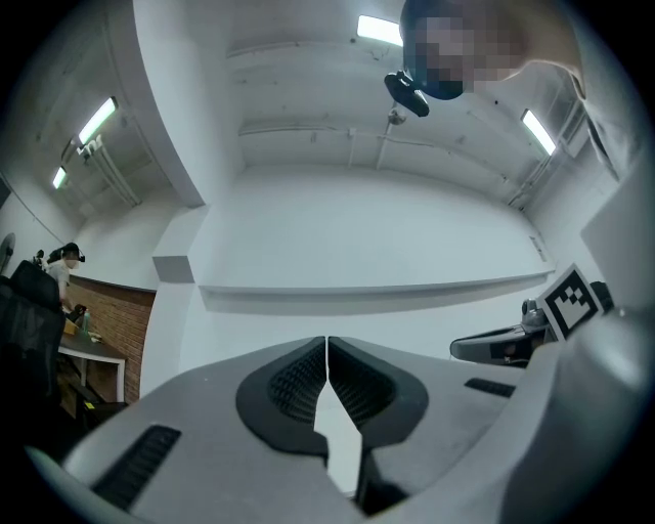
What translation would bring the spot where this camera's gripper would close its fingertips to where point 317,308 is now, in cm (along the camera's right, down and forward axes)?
(-6.8, 27.7, 94.9)

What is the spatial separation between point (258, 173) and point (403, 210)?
1.72m

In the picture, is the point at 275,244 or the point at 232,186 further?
the point at 232,186

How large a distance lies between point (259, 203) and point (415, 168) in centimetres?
205.6

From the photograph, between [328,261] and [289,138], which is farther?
[289,138]

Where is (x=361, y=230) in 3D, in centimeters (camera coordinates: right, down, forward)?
(29.2, -25.4, 124.2)

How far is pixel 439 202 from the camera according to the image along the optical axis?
5.199ft

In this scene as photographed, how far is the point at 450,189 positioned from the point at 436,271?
5.440 feet

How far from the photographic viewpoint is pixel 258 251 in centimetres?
108.9

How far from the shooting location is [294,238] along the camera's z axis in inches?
45.76

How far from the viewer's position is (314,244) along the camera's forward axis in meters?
1.15

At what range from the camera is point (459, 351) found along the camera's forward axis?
5.96 inches

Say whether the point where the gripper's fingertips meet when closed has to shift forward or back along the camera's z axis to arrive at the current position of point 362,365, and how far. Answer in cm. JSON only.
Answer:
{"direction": "back", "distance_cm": 3.6}

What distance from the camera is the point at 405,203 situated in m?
1.49

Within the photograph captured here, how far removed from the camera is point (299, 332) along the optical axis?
3.199ft

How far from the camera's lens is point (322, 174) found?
1663 mm

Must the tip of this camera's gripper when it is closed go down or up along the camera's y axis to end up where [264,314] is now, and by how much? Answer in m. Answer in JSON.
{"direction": "down", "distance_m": 0.321}

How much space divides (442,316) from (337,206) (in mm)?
1322

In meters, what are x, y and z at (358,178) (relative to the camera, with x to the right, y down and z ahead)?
(0.379, -0.972, 1.663)

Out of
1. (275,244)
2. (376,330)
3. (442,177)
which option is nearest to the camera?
(376,330)

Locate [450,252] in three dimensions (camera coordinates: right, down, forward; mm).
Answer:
(1137, -85, 1192)

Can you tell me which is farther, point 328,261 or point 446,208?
point 446,208

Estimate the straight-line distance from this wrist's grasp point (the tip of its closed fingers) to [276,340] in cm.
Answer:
100.9

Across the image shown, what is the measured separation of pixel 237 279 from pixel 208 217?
0.60m

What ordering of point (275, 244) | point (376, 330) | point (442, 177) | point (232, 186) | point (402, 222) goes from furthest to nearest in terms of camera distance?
point (442, 177)
point (232, 186)
point (402, 222)
point (275, 244)
point (376, 330)

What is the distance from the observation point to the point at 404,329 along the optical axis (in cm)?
100.2

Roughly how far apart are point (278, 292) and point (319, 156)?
170.1cm
